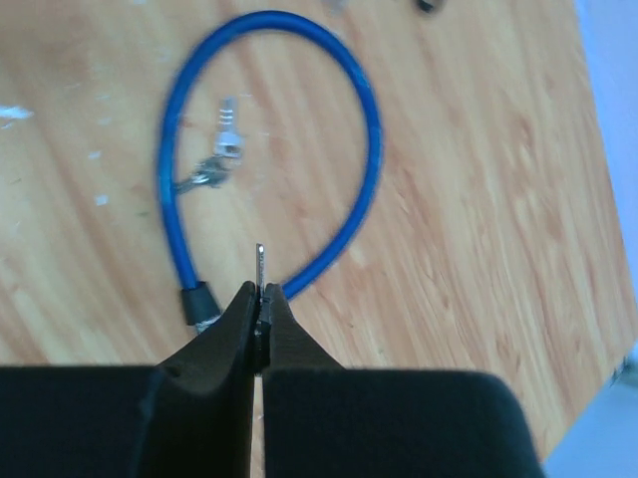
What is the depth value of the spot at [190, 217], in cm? 27.5cm.
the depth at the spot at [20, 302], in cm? 22.2cm.
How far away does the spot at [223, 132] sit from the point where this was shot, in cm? 28.3cm.
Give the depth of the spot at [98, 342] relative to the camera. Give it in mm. 246mm.
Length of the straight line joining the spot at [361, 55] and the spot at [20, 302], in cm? 29.8cm.
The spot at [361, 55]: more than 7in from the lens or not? Yes.
